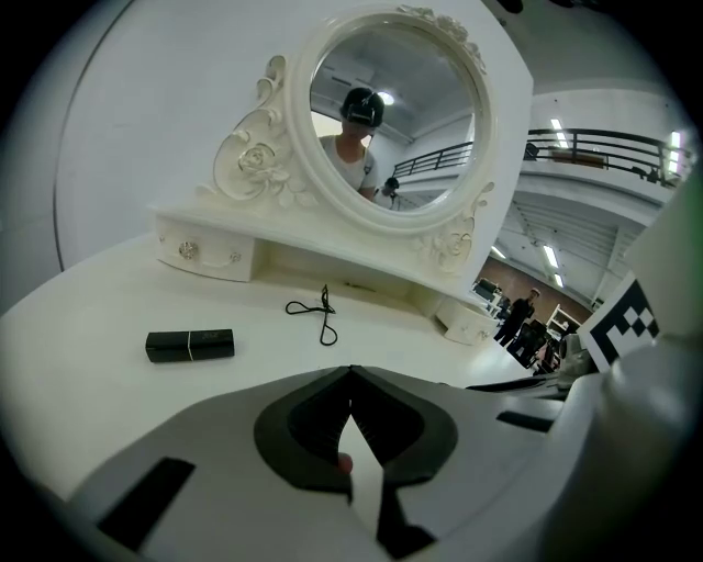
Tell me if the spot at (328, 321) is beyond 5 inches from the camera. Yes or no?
Yes.
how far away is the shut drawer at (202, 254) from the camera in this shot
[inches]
The shut drawer at (202, 254) lies at roughly 7.3 inches from the camera.
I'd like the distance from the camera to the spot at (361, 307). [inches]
From the lens, the spot at (361, 307) is about 12.1 inches away.
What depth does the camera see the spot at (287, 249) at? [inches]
The camera depth at the spot at (287, 249) is 12.8 inches.
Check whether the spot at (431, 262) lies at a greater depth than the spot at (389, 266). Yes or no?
Yes.
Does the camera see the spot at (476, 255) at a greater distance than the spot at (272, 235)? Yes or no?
Yes.
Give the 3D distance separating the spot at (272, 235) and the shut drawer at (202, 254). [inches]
Going straight from the spot at (272, 235) to the shut drawer at (202, 254) covers 4.3 inches.
